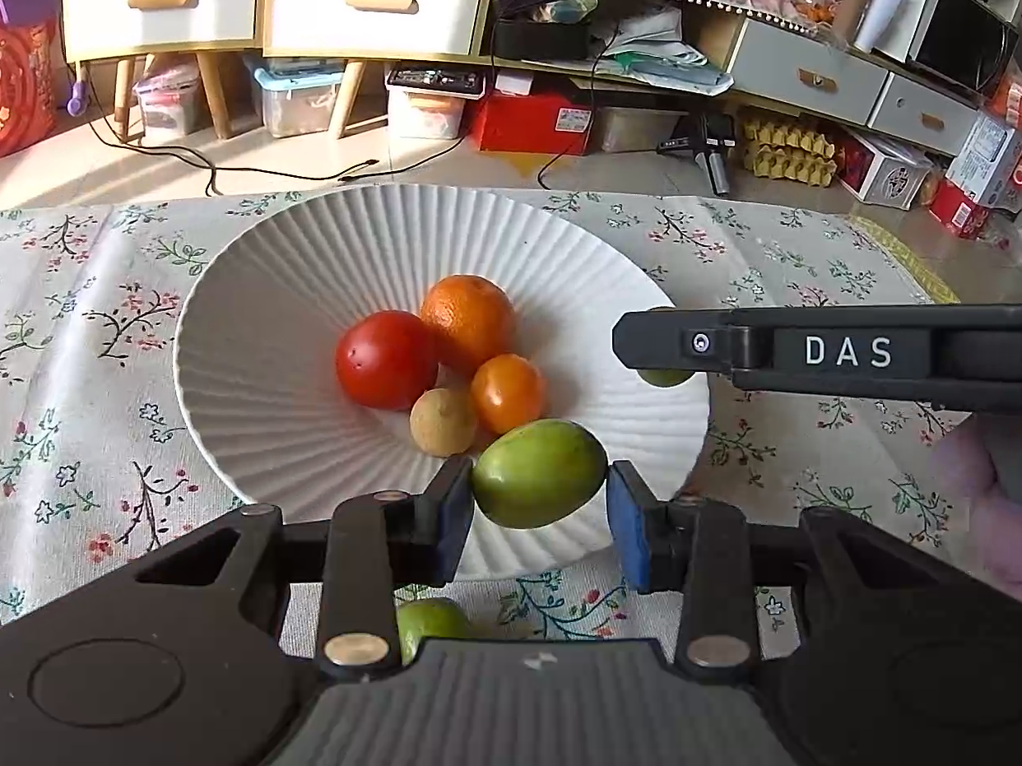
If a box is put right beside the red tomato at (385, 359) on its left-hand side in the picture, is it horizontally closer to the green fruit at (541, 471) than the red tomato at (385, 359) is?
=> No.
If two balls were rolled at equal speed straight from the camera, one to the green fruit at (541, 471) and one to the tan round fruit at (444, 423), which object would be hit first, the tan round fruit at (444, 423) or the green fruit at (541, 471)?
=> The green fruit.
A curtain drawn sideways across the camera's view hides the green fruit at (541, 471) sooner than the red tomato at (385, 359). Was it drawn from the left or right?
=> Right.
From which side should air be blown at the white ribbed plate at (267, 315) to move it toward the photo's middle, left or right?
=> Left.
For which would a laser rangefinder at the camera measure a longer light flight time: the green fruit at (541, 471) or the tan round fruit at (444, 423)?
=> The tan round fruit.
